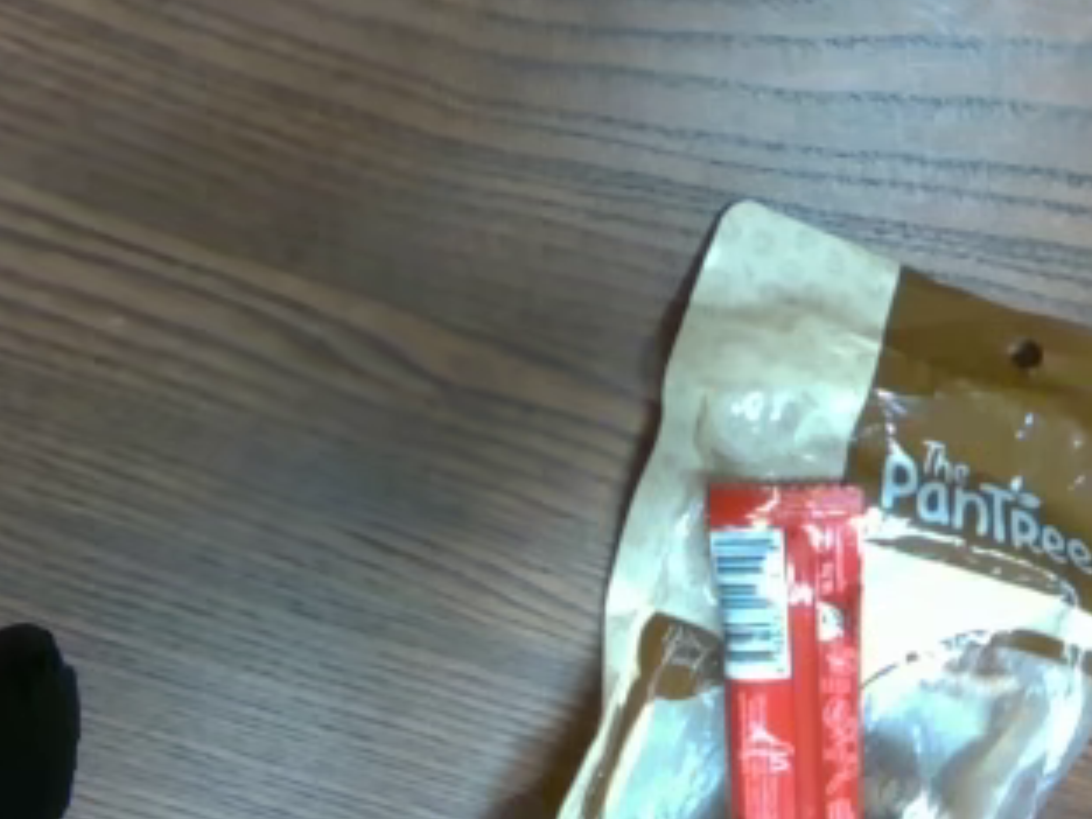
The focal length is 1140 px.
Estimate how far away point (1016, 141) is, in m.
0.264
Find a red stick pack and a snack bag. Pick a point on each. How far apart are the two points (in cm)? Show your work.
Red stick pack: at (782, 526), depth ≈ 24.4 cm
Snack bag: at (1062, 474), depth ≈ 25.7 cm
Offset in the image plane ≈ 6.5 cm
Depth offset = 25.7 − 24.4 = 1.3 cm
Straight-line distance = √(offset in the image plane² + depth offset²) = √(6.5² + 1.3²) = 6.6 cm
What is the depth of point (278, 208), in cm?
25.7
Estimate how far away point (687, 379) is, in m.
0.253
